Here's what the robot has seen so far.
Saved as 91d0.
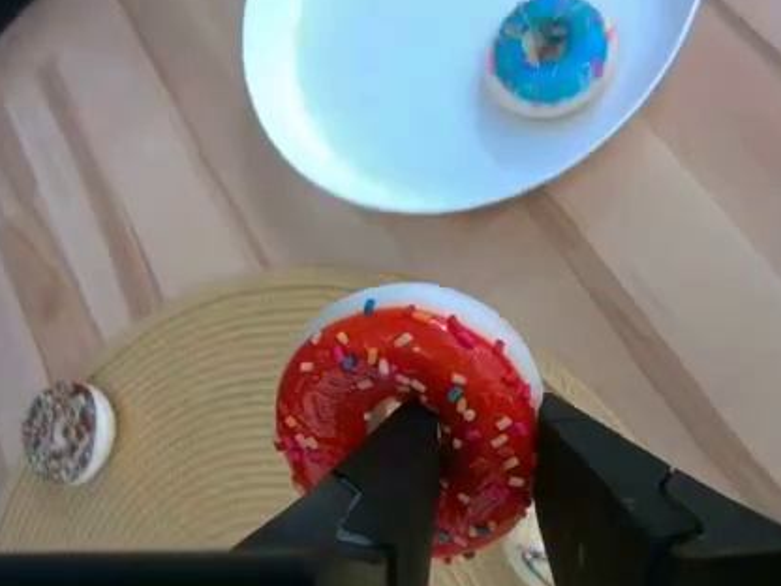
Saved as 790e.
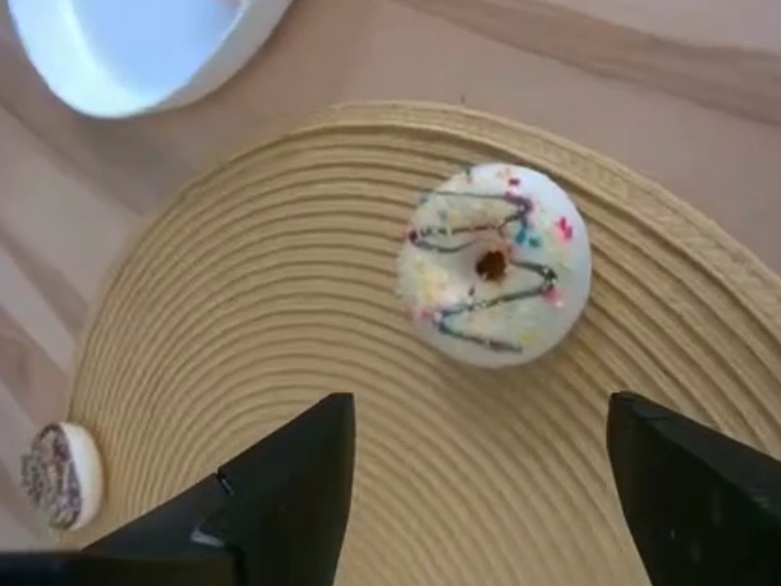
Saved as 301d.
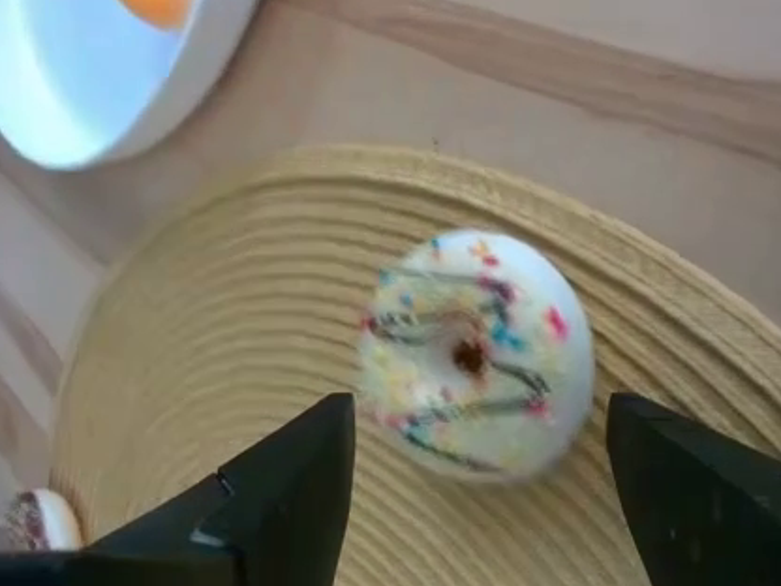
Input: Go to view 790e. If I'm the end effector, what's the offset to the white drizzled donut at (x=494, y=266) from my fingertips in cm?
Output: 0 cm right, 2 cm up and 4 cm forward
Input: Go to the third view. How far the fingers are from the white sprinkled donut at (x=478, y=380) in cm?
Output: 1 cm
